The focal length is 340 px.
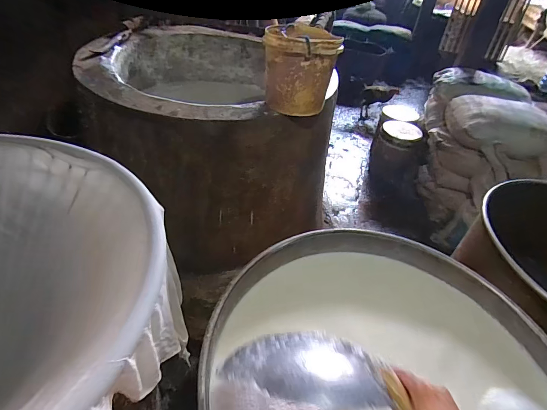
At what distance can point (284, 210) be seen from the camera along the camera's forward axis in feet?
5.251

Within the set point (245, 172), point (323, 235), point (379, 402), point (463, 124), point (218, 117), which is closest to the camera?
point (379, 402)

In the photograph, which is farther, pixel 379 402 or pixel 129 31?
pixel 129 31

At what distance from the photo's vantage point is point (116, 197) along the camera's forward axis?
0.752 meters

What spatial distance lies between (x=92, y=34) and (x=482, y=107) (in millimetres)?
2462

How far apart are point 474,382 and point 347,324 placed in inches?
11.42

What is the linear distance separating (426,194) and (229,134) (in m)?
1.840

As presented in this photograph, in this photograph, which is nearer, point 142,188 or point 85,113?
point 142,188

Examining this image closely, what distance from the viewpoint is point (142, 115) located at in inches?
49.11

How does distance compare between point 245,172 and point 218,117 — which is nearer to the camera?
point 218,117

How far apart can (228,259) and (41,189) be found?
0.819 metres

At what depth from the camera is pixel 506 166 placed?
2.086 meters

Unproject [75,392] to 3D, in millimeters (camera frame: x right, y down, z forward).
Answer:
(-246, 233, 419)

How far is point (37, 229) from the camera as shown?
0.865 m

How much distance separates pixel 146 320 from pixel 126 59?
1712mm

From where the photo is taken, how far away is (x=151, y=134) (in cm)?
128.1

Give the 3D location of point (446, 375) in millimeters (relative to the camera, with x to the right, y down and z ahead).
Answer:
(381, 375, 742)

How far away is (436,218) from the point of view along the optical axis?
249.4 cm

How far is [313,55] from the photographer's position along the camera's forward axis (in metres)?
1.135

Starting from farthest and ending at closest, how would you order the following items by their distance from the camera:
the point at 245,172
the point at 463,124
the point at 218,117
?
the point at 463,124
the point at 245,172
the point at 218,117

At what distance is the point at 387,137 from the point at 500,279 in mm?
1534

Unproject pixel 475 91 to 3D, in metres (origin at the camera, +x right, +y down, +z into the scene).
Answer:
(1.440, -0.810, 2.397)

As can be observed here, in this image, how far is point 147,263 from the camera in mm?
595
